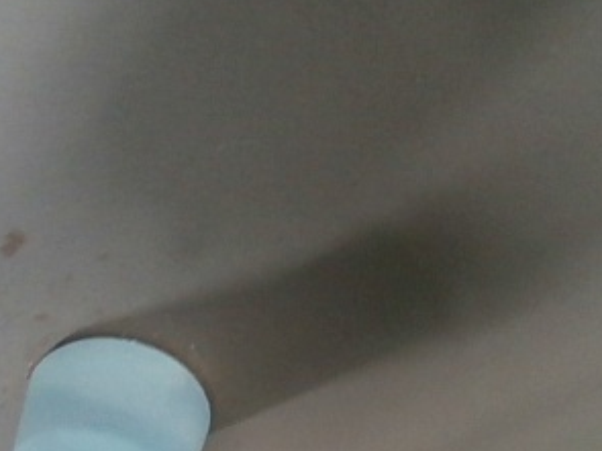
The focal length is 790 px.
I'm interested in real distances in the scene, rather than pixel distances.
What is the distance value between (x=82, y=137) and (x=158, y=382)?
0.301 ft

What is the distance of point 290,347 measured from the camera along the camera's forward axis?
27.8cm

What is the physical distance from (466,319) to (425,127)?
0.243 ft

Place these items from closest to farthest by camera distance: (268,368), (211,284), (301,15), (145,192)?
(301,15) → (145,192) → (211,284) → (268,368)

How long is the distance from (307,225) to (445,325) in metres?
0.061

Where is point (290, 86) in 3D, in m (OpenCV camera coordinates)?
(-0.003, -0.037, 0.219)

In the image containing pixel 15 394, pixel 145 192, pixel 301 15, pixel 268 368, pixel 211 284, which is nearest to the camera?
pixel 301 15

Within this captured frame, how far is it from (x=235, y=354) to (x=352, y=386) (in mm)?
45

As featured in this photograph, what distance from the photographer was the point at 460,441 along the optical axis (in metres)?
0.302

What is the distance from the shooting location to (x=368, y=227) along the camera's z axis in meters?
0.245

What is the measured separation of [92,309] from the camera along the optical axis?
0.274 meters

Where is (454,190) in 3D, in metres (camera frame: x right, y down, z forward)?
(0.044, -0.010, 0.235)

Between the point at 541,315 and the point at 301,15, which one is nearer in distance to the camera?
the point at 301,15

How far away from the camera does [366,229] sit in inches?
9.65

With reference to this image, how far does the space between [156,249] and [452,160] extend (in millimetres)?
97

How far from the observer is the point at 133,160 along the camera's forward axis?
0.236m

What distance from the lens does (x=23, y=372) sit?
0.977ft

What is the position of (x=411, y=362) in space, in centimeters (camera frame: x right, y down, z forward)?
(3.9, 4.9, 27.8)

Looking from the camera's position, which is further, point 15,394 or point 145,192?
point 15,394

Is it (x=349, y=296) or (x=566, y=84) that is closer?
(x=566, y=84)

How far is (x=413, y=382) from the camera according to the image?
0.284m

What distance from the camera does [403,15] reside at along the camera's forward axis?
205mm

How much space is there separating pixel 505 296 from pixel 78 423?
5.74 inches
